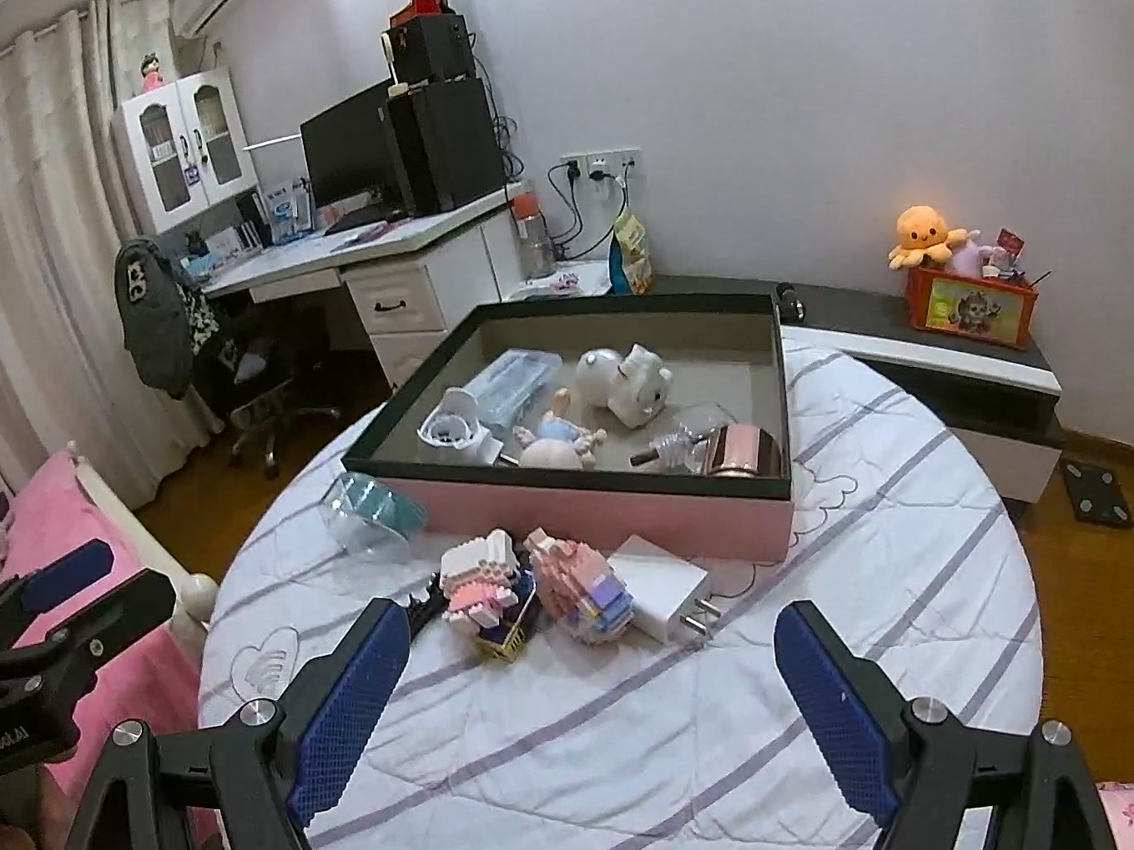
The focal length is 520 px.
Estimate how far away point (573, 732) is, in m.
0.21
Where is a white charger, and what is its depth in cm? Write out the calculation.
Location: (665, 585)
Endpoints: (643, 630), (678, 558)
Apparent span = √((678 − 643)² + (630 − 558)²) = 80 px
Real span ≈ 4.1 cm
Distance from the camera = focal length × real span ÷ apparent span = 520 × 4.1 ÷ 80 = 26.6 cm
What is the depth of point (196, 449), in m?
2.06
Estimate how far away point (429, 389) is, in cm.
41.0
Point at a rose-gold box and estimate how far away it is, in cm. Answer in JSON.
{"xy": [721, 348], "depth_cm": 42.8}
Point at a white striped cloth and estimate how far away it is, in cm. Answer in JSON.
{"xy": [637, 807], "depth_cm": 18.1}
